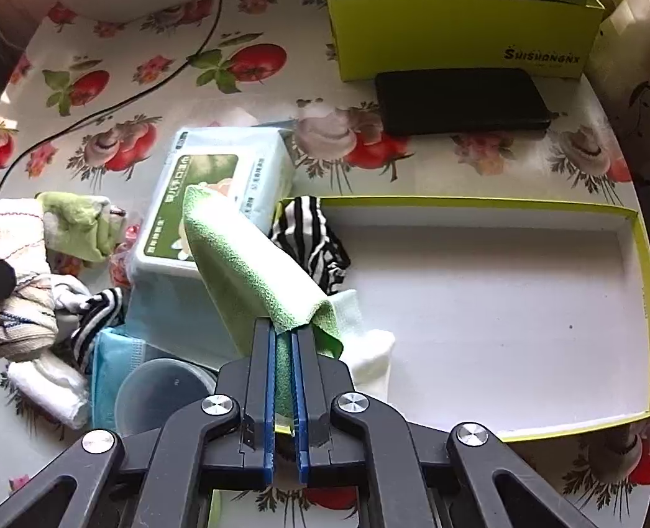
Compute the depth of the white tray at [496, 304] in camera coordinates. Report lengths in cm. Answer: 24.8
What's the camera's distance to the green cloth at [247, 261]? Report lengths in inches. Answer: 5.0
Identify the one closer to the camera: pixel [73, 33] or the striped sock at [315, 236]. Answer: striped sock at [315, 236]
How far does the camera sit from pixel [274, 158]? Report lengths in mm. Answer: 251
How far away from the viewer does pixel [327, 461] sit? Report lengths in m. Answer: 0.072
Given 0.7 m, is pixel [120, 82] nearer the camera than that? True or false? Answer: true
